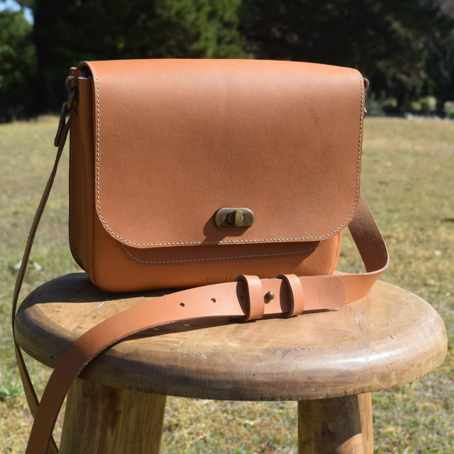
Prompt: With the gripper opened to 44cm, will the bag body at (209,168) fit between the fingers? Return a boolean.
Response: true

Prompt: With the gripper opened to 3cm, will the strap keeper loop at (254,296) fit between the fingers? Return a boolean.
Response: true

Prompt: Okay, and how long is the strap keeper loop at (254,296)? (in centimeters)
Response: about 3.7cm

Prompt: So how far away from us is the turn lock hardware at (233,218) in this picture? (in centimeters)
Response: about 65.0cm

Prompt: Please, the length of the turn lock hardware at (233,218)? (in centimeters)
Response: about 3.5cm

Prompt: Estimate the distance that separates the bag body at (209,168) and the turn lock hardware at (233,218). (in centimeters)
Response: about 5.0cm

